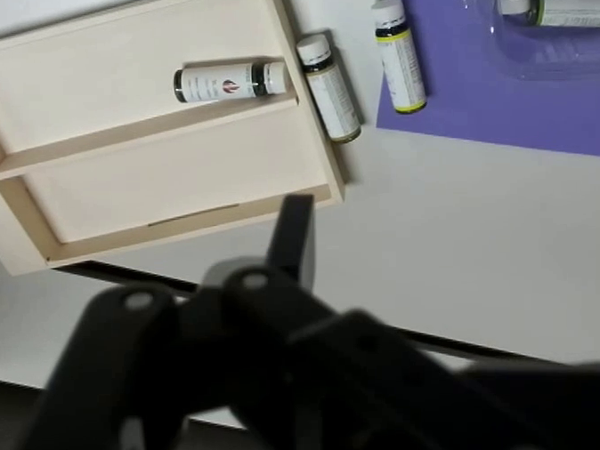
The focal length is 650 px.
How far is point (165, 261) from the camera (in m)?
0.562
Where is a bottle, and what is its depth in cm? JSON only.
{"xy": [321, 70], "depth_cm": 45.2}
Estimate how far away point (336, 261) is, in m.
0.555
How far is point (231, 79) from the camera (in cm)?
45.2
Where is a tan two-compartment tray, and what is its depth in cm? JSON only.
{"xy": [93, 168], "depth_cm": 51.1}
